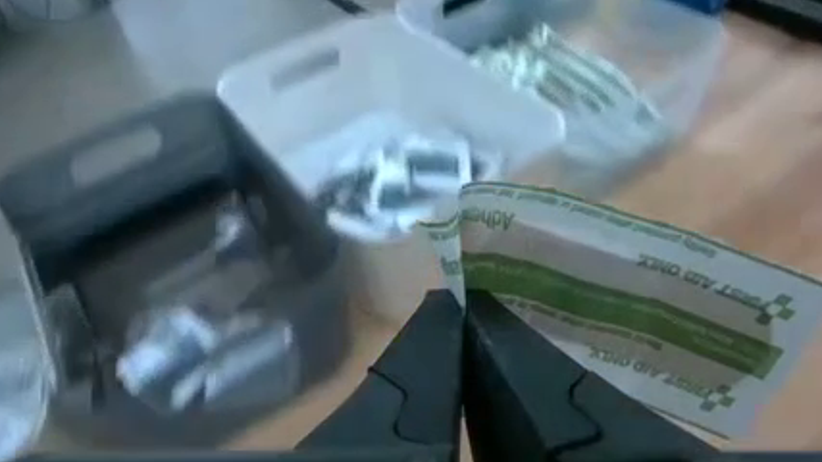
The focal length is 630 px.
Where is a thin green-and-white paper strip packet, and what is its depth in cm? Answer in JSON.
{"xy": [680, 316], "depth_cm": 11.0}
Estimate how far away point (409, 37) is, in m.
0.429
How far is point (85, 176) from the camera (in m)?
0.391
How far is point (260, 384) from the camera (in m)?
0.305
